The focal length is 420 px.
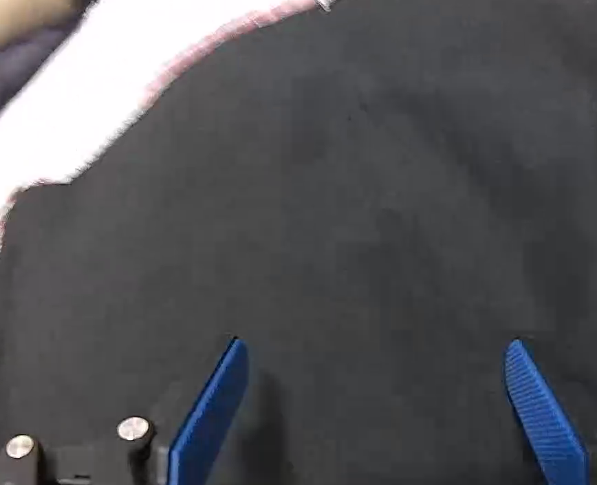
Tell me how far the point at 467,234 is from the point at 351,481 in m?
0.09

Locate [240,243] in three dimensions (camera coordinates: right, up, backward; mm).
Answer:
(-25, -1, -179)

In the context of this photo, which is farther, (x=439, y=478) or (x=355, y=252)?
(x=355, y=252)

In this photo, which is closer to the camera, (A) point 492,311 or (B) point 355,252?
(A) point 492,311

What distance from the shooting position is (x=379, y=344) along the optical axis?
0.453 feet

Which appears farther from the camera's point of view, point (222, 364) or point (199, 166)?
point (199, 166)

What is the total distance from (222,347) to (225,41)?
0.22 metres

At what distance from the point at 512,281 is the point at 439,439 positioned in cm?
5.8

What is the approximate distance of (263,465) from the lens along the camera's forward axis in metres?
0.14

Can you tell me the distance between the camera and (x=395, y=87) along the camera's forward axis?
0.589 feet

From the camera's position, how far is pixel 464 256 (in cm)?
13.7

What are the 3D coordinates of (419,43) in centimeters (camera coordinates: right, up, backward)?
(5.6, 9.8, -18.5)

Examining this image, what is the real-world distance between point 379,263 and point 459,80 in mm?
90

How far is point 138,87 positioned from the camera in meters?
0.34

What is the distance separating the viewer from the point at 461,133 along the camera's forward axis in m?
0.16

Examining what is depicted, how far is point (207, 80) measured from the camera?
242 mm

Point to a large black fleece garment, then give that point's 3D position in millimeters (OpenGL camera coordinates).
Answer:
[460,180], at (60, 23, -148)

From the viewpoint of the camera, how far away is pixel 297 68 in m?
0.21
